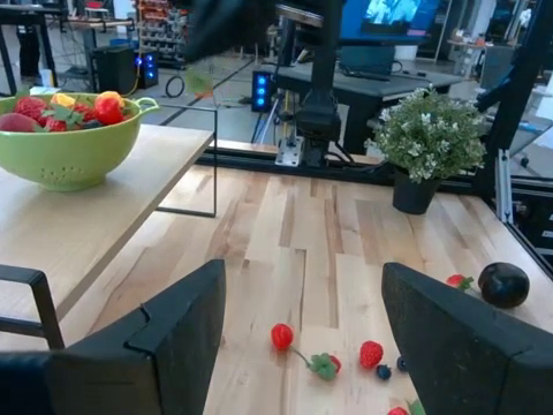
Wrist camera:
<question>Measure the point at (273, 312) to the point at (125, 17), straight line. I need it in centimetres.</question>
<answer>About 440.2 centimetres apart.</answer>
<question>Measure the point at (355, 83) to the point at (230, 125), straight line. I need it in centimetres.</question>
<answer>About 222.2 centimetres apart.</answer>
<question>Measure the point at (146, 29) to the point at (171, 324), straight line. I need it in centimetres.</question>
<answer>About 467.8 centimetres apart.</answer>
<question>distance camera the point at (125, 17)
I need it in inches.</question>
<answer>The point at (125, 17) sits about 155.1 inches away.</answer>
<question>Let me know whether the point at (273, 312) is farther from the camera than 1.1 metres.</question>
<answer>no</answer>
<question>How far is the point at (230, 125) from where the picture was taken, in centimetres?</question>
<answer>It's about 316.0 centimetres away.</answer>
